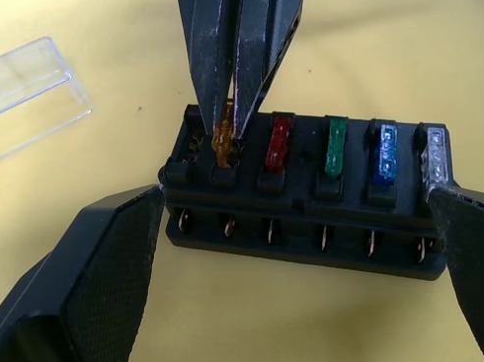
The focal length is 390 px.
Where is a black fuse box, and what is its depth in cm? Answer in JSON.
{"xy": [296, 215], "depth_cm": 12.1}
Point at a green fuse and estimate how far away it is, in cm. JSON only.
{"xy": [334, 162], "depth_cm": 11.8}
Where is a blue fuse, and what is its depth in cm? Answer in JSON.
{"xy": [384, 166], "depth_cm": 11.6}
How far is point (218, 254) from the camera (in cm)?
14.0
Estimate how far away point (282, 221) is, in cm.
12.6
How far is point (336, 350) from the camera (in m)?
0.118
